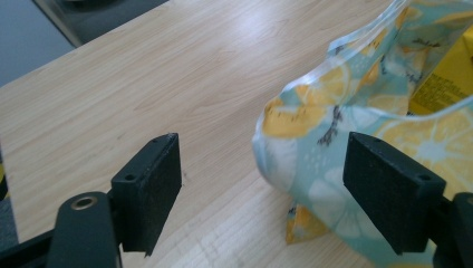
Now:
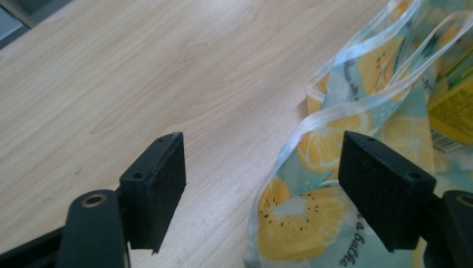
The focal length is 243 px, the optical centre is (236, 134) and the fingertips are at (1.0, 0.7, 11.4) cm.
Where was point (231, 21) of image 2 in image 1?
[256, 37]
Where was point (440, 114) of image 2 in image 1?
[421, 100]
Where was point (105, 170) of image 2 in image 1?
[142, 137]
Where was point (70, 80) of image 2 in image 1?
[124, 71]
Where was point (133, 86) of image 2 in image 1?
[173, 78]
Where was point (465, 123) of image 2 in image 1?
[441, 106]
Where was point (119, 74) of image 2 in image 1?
[163, 69]
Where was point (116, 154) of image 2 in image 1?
[153, 126]
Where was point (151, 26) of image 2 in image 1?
[192, 37]
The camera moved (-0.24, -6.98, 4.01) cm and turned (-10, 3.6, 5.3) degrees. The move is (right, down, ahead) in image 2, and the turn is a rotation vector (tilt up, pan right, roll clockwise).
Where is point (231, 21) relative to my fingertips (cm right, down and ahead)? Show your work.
Same point in image 1: (256, 37)
Lens distortion: small
Corrected for the turn = (256, 37) rotated by (10, -3.6, -5.3) degrees = (230, -17)
Shift in y = -17 − 21 = -38 px
Pixels from centre = -17 − 134 = -151 px
Depth = (focal length × move down − pixels from centre × move ahead) ÷ shift = (243 × (-6.98) − (-151) × 4.01) ÷ (-38) = (-1696.14 − (-605.51)) ÷ (-38) = -1090.63 ÷ (-38) = 28.7 cm
Right of the camera = (x − centre x) × depth ÷ focal length = (231 − 236) × 28.7 ÷ 243 = -0.6 cm
Down from the camera = (y − centre y) × depth ÷ focal length = (21 − 134) × 28.7 ÷ 243 = -13.3 cm
Offset = (right, down, depth) − fingertips = (-0.6, -13.3, 28.7) − (1.0, 0.7, 11.4) = (-1.6, -14.0, 17.3) cm
Between the fingers? no
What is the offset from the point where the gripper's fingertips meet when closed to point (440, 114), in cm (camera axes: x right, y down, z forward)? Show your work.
Same point in image 1: (421, 100)
Lens distortion: small
Corrected for the turn = (421, 100) rotated by (10, -3.6, -5.3) degrees = (400, 41)
Shift in y = 41 − 114 = -73 px
Pixels from centre = 41 − 134 = -93 px
Depth = (focal length × move down − pixels from centre × move ahead) ÷ shift = (243 × (-6.98) − (-93) × 4.01) ÷ (-73) = (-1696.14 − (-372.93)) ÷ (-73) = -1323.21 ÷ (-73) = 18.1 cm
Right of the camera = (x − centre x) × depth ÷ focal length = (440 − 236) × 18.1 ÷ 243 = 15.2 cm
Down from the camera = (y − centre y) × depth ÷ focal length = (114 − 134) × 18.1 ÷ 243 = -1.5 cm
Offset = (right, down, depth) − fingertips = (15.2, -1.5, 18.1) − (1.0, 0.7, 11.4) = (14.2, -2.2, 6.7) cm
Between the fingers? no
